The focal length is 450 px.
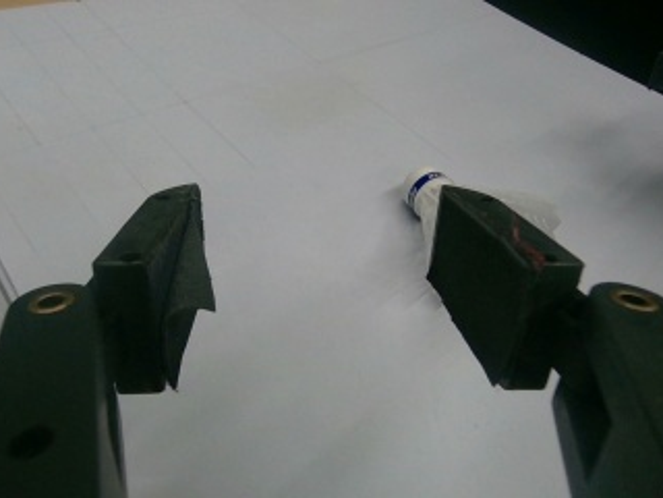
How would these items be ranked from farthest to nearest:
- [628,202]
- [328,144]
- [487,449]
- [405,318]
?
[628,202] > [328,144] > [405,318] > [487,449]

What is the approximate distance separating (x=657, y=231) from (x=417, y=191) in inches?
7.07

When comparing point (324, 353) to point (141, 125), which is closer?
point (324, 353)

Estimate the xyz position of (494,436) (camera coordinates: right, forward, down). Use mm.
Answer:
(65, 187, 76)

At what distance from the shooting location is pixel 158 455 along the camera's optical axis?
0.491 feet

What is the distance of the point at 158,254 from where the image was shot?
0.259 ft

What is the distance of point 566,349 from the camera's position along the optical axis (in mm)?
80

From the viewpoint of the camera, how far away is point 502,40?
460 millimetres

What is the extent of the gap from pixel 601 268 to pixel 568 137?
0.14 meters

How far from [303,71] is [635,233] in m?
0.25

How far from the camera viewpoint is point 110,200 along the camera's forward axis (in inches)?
8.48

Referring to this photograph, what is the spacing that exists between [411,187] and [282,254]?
81 millimetres

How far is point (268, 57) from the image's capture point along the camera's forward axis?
0.34m

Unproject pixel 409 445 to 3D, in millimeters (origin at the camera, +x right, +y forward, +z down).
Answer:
(30, 175, 75)

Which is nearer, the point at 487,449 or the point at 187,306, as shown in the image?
the point at 187,306

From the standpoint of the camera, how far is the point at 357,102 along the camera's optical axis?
1.076 ft

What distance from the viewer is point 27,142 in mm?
227
